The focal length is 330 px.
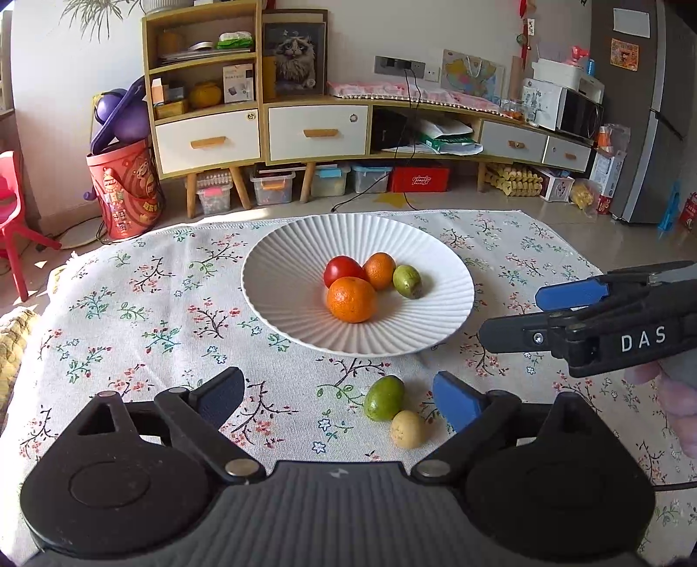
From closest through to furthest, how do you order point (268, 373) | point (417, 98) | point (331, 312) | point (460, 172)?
point (268, 373)
point (331, 312)
point (417, 98)
point (460, 172)

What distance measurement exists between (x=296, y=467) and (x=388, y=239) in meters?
0.31

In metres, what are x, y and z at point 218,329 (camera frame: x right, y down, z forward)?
(-0.105, 0.027, 0.270)

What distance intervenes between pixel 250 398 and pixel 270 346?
5.4cm

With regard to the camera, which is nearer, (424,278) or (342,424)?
(342,424)

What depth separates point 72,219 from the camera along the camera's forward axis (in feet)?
3.48

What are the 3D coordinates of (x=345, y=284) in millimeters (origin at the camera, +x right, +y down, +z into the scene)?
(5, -11, 261)

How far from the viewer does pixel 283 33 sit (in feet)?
2.97

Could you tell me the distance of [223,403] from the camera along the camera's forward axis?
117mm

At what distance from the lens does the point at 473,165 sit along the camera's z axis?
1357 millimetres

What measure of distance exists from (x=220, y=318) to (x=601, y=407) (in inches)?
14.22

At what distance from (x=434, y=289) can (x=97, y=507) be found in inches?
11.38

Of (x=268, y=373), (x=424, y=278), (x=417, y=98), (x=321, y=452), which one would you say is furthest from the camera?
(x=417, y=98)

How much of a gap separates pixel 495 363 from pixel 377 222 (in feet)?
0.64

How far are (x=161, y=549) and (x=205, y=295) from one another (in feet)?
0.96

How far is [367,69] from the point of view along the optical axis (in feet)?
3.65

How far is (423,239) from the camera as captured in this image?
334 mm

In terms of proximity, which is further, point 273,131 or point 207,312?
point 273,131

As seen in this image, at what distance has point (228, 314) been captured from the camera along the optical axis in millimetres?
287

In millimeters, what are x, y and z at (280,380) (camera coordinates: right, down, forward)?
(-43, 60, 232)

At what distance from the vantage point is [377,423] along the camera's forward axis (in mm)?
211

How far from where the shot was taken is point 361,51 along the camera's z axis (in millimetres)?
1050

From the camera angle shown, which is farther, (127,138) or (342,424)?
(127,138)
